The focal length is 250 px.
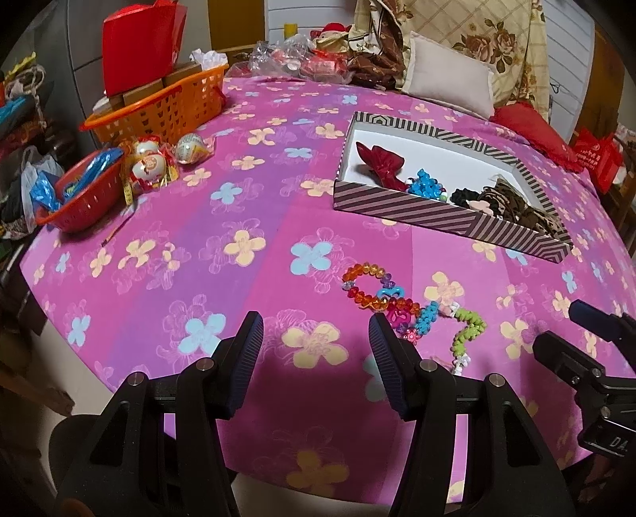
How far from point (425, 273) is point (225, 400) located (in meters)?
0.190

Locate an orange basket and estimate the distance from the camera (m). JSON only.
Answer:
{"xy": [175, 105], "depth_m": 0.318}

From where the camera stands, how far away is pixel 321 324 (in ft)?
0.572

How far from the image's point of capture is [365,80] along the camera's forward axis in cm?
74.2

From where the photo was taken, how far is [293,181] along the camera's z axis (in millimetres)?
281

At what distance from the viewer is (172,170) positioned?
293 millimetres

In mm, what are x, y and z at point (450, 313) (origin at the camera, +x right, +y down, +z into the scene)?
(109, 42, 171)

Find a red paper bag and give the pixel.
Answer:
[137,48]

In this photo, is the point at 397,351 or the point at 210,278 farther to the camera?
the point at 210,278

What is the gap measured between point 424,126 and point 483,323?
13.08 inches

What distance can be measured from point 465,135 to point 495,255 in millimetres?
379

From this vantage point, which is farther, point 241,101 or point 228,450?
point 241,101

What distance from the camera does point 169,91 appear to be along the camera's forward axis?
269 millimetres

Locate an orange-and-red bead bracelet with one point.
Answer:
(368, 284)

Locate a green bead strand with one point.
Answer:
(471, 332)

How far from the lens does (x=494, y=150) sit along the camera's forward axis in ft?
1.057

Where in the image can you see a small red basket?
(86,191)

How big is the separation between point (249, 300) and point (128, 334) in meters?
0.116

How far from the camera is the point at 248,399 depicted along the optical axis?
139 mm

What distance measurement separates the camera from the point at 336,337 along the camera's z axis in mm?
168

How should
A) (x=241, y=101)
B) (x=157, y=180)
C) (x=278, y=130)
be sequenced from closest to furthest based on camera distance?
(x=157, y=180) < (x=278, y=130) < (x=241, y=101)

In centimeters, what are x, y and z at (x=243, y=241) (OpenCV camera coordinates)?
(-6.6, -1.8, 22.2)
